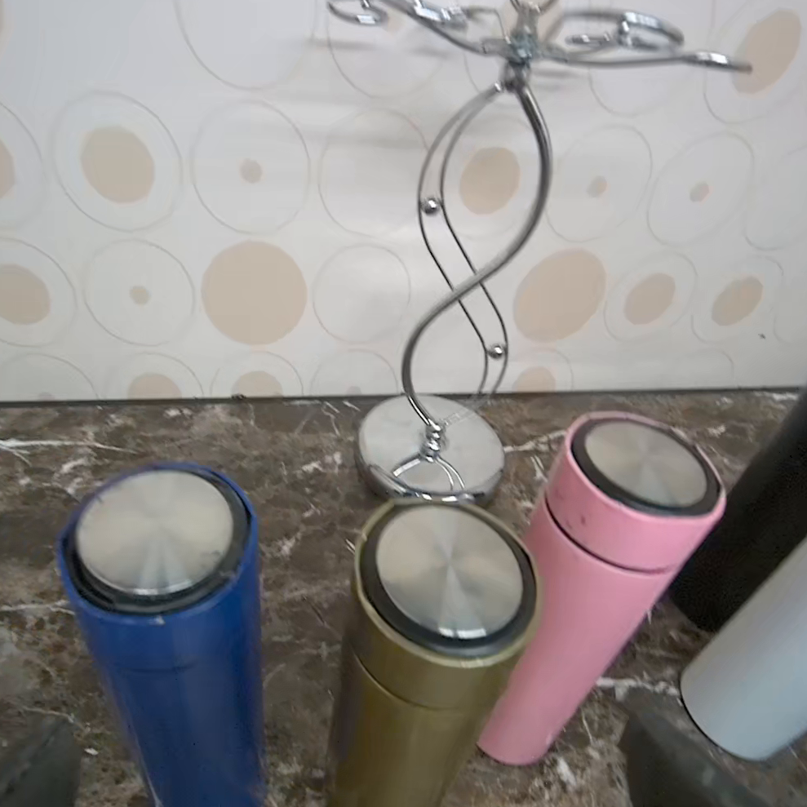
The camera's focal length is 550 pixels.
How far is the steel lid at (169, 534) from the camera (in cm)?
17.1
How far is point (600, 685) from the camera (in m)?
0.391
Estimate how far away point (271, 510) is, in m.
0.479
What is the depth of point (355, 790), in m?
0.235
